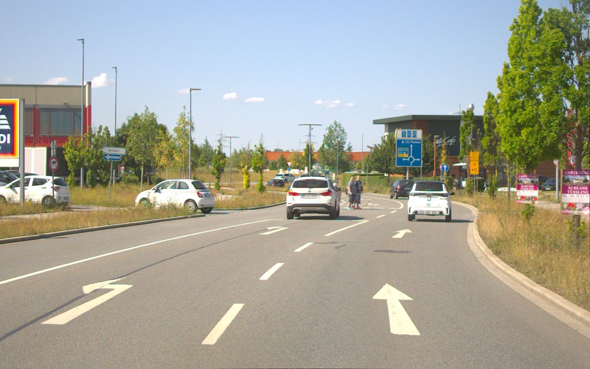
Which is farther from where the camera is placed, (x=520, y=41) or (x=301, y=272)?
(x=520, y=41)

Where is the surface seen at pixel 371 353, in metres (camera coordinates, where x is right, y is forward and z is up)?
(0.69, 9.20, -1.50)

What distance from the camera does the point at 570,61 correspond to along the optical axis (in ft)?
64.1

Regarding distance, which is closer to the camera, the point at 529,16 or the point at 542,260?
the point at 542,260

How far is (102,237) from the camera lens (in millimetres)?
26189

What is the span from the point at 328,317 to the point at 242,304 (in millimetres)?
1314

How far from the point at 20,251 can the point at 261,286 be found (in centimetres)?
920

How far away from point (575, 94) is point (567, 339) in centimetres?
1009

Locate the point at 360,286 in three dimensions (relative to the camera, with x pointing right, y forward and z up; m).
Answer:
(0.93, 14.60, -1.46)

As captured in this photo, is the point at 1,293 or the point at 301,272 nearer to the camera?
the point at 1,293

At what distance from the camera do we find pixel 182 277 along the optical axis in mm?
15343

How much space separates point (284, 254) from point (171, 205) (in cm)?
2216

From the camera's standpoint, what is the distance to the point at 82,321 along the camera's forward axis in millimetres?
10682

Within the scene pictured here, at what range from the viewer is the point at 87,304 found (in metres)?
12.1

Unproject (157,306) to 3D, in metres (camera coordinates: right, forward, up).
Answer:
(-1.56, 12.10, -1.43)

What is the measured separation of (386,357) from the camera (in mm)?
8948

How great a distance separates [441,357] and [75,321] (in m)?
3.89

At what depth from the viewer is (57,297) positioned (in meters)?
12.8

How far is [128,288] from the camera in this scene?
45.3ft

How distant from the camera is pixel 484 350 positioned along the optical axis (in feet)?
30.9

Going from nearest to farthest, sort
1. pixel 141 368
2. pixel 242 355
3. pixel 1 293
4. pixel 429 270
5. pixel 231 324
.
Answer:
pixel 141 368 < pixel 242 355 < pixel 231 324 < pixel 1 293 < pixel 429 270

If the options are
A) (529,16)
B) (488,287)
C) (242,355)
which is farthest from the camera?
(529,16)

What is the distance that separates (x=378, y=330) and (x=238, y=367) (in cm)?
252
